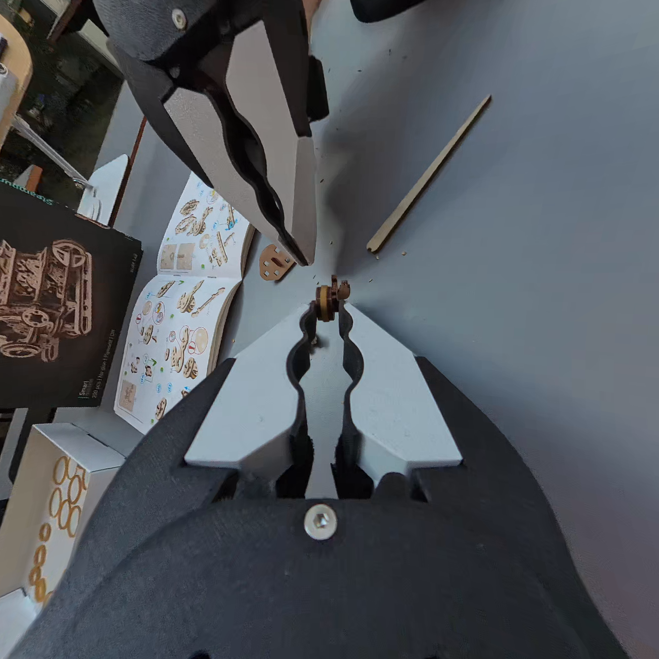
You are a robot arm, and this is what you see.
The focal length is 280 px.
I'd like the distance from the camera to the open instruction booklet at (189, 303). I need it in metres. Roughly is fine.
approx. 0.24 m
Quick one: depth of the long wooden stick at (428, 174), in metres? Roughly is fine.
approx. 0.16 m
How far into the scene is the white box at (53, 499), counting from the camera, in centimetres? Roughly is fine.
approx. 32 cm
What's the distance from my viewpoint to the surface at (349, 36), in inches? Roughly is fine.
approx. 9 in
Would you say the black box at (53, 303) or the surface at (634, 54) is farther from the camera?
the black box at (53, 303)
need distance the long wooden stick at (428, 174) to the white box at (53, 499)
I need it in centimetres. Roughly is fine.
approx. 50 cm
